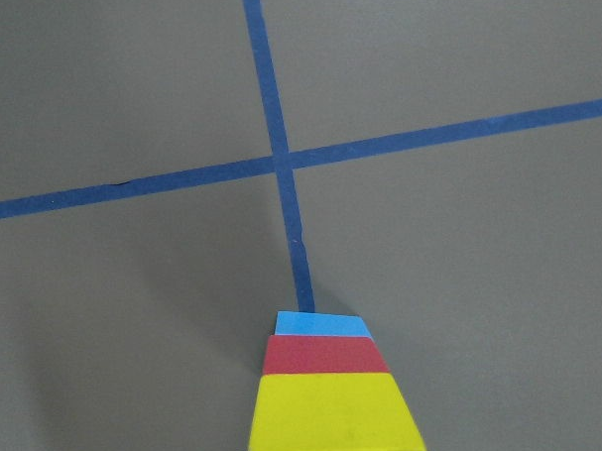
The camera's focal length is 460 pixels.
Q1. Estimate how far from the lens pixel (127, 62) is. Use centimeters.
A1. about 26.7 centimeters

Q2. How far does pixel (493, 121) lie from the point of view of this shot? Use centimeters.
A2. about 26.9 centimeters

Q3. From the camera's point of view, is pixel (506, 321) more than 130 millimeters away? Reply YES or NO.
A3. YES

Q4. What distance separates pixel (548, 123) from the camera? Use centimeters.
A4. about 26.9 centimeters

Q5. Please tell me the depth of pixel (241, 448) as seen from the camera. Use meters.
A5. about 0.284 meters

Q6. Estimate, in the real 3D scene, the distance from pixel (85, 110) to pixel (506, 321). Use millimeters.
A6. about 280 millimeters

